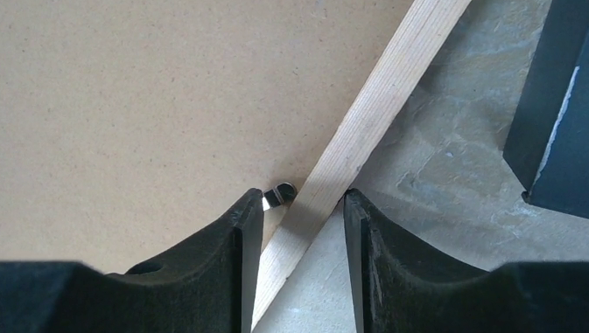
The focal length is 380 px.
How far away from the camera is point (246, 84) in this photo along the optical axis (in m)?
0.155

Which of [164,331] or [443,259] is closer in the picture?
[164,331]

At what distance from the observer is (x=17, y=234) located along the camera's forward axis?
0.735 feet

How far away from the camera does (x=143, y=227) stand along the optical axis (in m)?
0.192

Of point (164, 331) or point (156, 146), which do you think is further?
point (156, 146)

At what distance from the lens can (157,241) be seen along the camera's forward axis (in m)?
0.192

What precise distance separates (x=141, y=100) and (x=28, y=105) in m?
0.069

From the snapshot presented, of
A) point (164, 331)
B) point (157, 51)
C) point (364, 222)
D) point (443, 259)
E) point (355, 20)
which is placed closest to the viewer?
point (164, 331)

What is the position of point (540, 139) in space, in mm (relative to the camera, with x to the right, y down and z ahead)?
(66, -7, 98)

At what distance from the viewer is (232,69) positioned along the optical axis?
0.155 metres

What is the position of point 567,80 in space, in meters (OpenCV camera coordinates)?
(0.067, -0.021, 0.089)

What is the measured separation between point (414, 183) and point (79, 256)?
184 millimetres

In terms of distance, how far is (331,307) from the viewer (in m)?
0.178

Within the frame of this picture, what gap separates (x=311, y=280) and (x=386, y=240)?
3.71 inches

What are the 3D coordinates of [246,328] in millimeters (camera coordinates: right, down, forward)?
(-14, 46, 110)

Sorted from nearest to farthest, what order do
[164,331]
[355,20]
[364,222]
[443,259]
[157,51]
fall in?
1. [164,331]
2. [443,259]
3. [364,222]
4. [355,20]
5. [157,51]

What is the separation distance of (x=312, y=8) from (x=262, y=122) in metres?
0.049

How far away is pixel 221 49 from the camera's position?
154 mm

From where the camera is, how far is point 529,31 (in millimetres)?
124

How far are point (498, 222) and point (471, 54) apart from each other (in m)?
0.064

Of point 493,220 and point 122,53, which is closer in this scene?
point 493,220

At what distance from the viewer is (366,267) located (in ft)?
0.313

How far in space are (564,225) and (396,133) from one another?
70mm
